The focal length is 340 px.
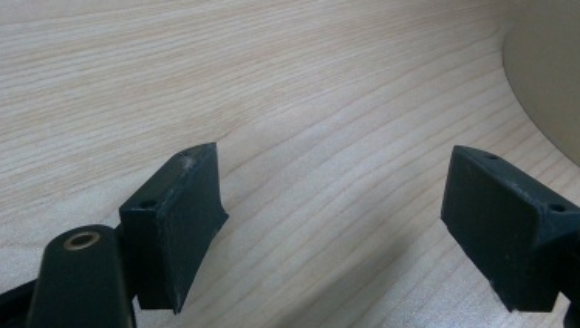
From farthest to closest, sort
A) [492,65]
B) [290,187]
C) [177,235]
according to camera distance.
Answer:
[492,65] → [290,187] → [177,235]

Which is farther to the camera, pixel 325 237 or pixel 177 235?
pixel 325 237

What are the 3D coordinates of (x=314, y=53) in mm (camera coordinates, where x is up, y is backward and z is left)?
(51, -153, -12)

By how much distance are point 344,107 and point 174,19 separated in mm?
88

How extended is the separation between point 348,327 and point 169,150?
0.083 metres

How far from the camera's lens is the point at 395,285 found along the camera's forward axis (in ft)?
0.348

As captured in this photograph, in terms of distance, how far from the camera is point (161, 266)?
6.6cm

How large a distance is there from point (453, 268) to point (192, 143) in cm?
10.1

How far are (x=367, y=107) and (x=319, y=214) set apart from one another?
0.176 feet

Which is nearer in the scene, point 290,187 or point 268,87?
point 290,187

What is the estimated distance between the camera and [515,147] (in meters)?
0.140

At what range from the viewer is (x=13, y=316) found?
0.189ft

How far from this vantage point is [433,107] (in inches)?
5.73

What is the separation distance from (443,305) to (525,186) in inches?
2.09

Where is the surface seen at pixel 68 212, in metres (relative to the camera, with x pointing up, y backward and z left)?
(-0.015, -0.106, 0.069)

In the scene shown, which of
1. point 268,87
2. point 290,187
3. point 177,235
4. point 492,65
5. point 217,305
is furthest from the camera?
point 492,65

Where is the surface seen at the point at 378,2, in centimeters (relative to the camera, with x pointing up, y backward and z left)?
(8.8, -17.9, -4.8)

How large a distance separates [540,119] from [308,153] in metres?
0.109

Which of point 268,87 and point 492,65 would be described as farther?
point 492,65

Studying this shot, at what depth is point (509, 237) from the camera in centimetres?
7.0

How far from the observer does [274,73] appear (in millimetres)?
144

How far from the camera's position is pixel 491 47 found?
6.75 inches

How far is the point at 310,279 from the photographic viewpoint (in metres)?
0.104
